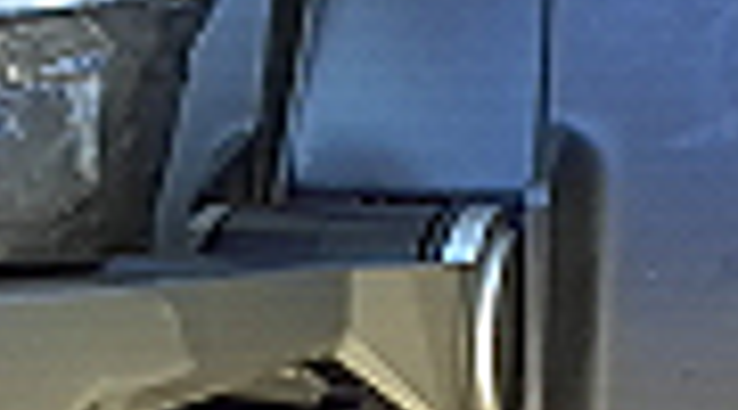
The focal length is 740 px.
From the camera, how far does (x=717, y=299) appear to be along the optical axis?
0.375 meters

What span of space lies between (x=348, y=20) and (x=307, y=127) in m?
0.080

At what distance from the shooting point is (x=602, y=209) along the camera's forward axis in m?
0.403

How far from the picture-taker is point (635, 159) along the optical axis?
1.316 ft

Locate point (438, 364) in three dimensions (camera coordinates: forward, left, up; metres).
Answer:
(0.314, -0.030, -0.069)

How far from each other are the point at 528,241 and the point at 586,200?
44 mm

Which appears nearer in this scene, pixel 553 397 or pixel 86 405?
pixel 86 405

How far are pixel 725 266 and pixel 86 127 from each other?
1.049 feet

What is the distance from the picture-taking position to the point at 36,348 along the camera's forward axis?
0.529ft

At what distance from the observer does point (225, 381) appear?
0.202m

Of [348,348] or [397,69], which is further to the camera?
[397,69]

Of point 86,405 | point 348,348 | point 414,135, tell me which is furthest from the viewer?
point 414,135

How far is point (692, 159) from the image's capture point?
39.0 cm

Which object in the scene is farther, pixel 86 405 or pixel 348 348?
pixel 348 348

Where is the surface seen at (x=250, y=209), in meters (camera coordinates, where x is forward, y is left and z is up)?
(0.460, 0.070, -0.003)

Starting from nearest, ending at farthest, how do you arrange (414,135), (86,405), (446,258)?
1. (86,405)
2. (446,258)
3. (414,135)

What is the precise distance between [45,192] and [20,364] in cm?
17.8

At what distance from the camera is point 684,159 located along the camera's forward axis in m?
0.392

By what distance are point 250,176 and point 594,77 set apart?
23.3 centimetres

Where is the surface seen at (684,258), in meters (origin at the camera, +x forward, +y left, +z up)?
(0.384, -0.171, -0.029)

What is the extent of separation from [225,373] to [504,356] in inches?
8.12

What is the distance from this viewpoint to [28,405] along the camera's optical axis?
161mm

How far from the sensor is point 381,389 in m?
0.291
